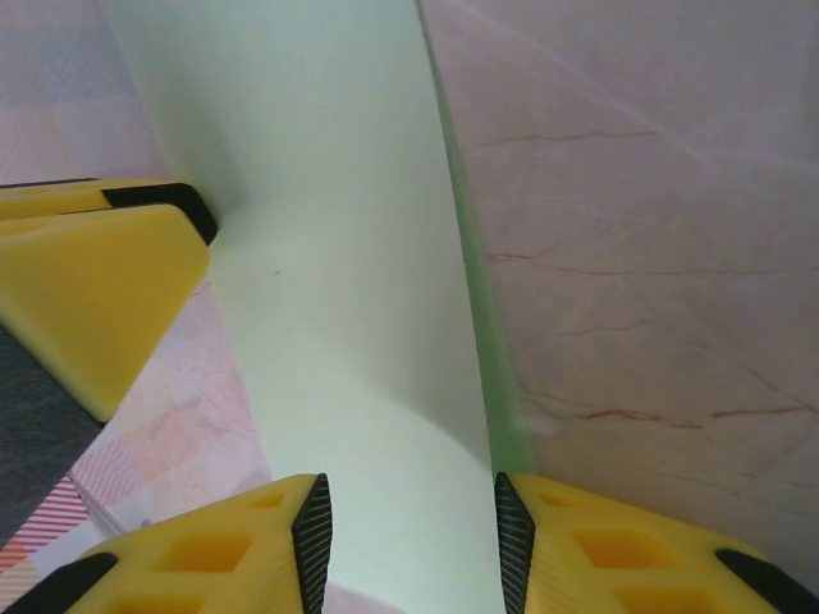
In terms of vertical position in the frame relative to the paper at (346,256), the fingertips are further down.
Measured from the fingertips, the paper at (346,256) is 2 inches away.
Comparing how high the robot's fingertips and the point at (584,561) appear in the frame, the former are higher.
